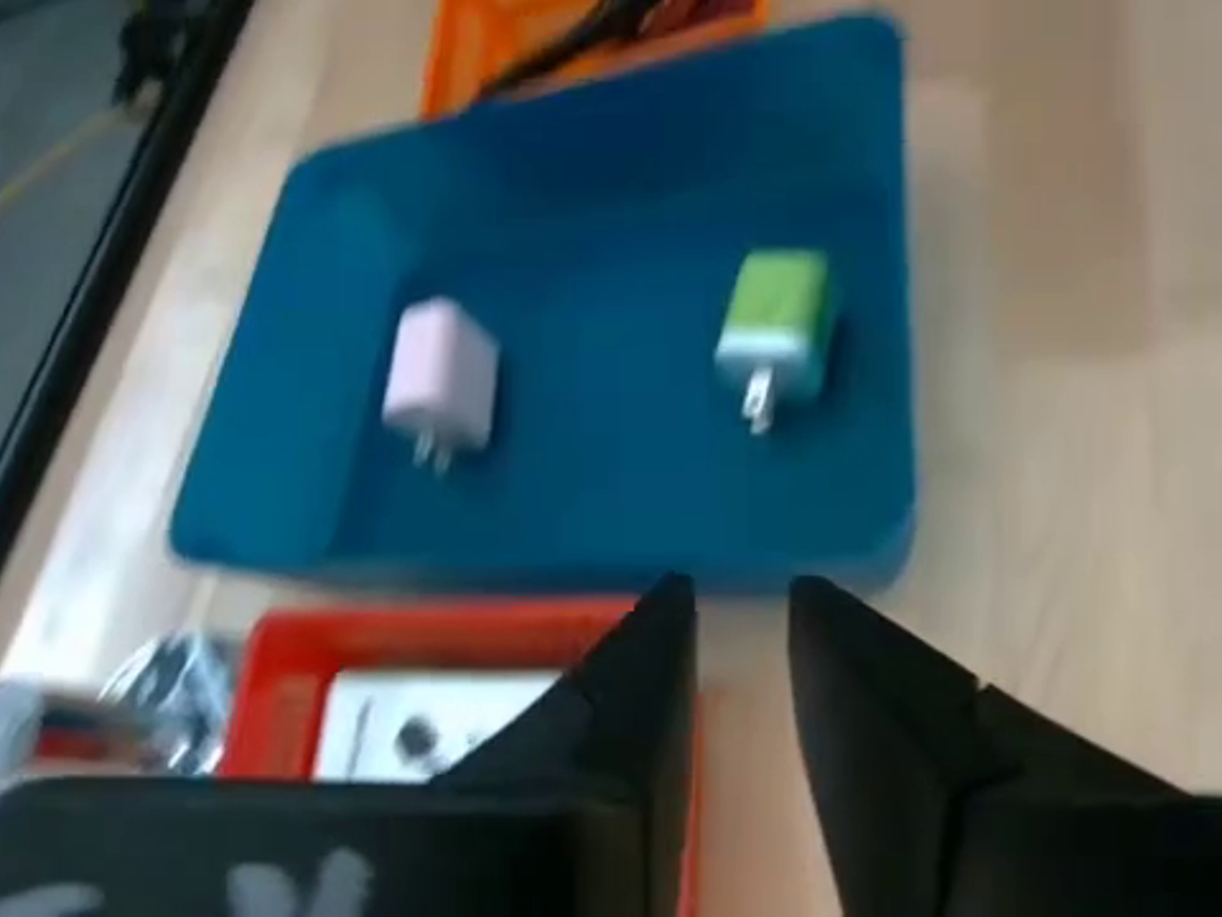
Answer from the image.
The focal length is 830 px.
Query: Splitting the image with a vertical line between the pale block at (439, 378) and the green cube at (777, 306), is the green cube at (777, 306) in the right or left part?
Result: right
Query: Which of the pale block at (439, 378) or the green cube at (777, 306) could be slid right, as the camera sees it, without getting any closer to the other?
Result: the green cube
